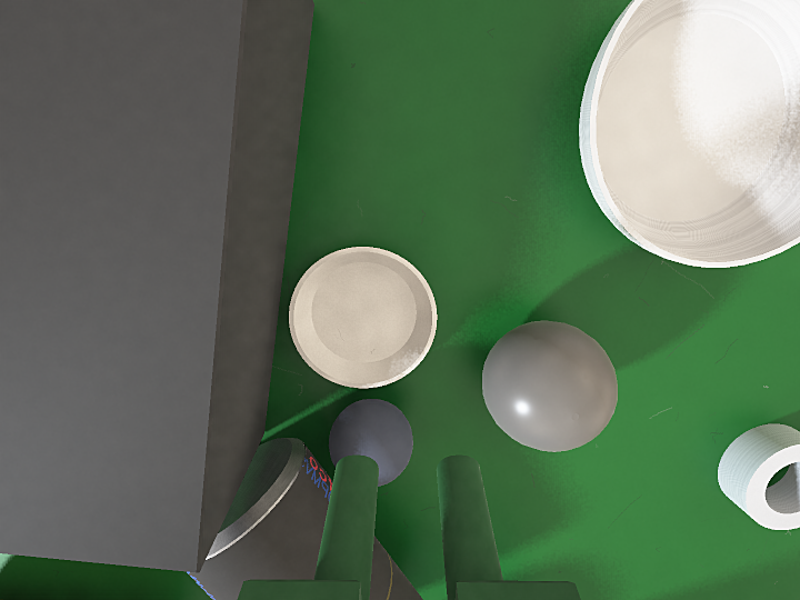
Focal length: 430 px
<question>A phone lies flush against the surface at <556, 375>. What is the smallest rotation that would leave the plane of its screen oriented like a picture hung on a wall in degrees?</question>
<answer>54 degrees</answer>
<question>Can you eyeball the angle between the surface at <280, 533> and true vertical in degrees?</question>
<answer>53 degrees</answer>
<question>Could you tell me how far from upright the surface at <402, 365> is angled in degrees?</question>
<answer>30 degrees</answer>
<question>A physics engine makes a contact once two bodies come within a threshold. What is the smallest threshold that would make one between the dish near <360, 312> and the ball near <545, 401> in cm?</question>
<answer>2.6 cm</answer>
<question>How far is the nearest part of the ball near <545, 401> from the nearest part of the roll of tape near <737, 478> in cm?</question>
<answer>10.3 cm</answer>
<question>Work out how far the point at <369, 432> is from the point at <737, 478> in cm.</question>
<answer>20.2 cm</answer>
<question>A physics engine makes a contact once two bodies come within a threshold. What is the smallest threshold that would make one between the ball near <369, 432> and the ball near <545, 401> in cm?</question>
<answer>3.7 cm</answer>
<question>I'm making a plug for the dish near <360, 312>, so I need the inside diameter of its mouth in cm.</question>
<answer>6.3 cm</answer>
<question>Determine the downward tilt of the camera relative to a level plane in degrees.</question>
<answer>75 degrees</answer>
